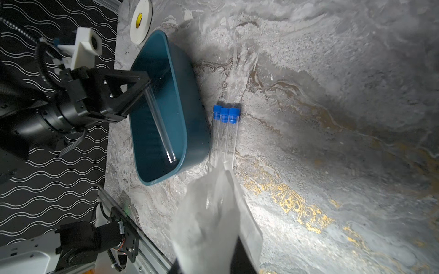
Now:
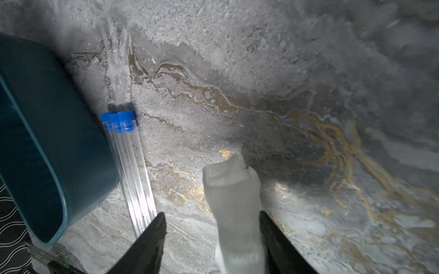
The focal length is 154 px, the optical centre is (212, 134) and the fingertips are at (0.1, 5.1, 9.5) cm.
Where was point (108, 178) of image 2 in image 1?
[197, 155]
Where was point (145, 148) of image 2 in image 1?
[238, 139]
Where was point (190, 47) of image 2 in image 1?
[309, 74]
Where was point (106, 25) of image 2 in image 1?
[239, 48]
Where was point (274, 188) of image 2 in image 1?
[362, 204]
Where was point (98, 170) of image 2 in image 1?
[194, 147]
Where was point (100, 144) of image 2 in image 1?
[203, 128]
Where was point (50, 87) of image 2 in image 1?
[186, 80]
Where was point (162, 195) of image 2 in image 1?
[239, 180]
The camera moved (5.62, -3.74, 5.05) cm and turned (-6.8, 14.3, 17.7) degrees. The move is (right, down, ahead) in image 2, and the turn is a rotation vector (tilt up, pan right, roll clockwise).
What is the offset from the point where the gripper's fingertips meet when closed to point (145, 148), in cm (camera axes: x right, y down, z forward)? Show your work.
Same point in image 1: (238, 139)
Lens distortion: small
Without the rotation = (238, 139) rotated by (6.8, -14.3, -17.7) degrees = (197, 119)
Parallax in x = 197 - 145 = 52 px
Pixels from centre = 197 - 212 = -15 px
Depth = (focal length * move right - pixels from centre * move ahead) / parallax = (154 * 5.62 - (-15) * 5.05) / 52 = (865.48 - (-75.75)) / 52 = 941.23 / 52 = 18.1 cm
Right of the camera ~ -8.0 cm
Down from the camera ~ 1.5 cm
Offset = (right, down, depth) - fingertips = (-8.0, 1.5, 18.1) - (0.1, 5.1, 9.5) = (-8.1, -3.6, 8.6) cm
If I closed now, would that point be between the fingertips? no
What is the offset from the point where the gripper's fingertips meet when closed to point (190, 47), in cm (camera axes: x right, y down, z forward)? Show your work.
Same point in image 1: (309, 74)
Lens distortion: small
Without the rotation = (309, 74) rotated by (6.8, -14.3, -17.7) degrees = (243, 39)
Parallax in x = 243 - 190 = 53 px
Pixels from centre = 243 - 212 = 31 px
Depth = (focal length * move right - pixels from centre * move ahead) / parallax = (154 * 5.62 - 31 * 5.05) / 53 = (865.48 - 156.55) / 53 = 708.93 / 53 = 13.4 cm
Right of the camera ~ -2.0 cm
Down from the camera ~ -7.1 cm
Offset = (right, down, depth) - fingertips = (-2.0, -7.1, 13.4) - (0.1, 5.1, 9.5) = (-2.1, -12.2, 3.9) cm
If I closed now, would that point be between the fingertips? no
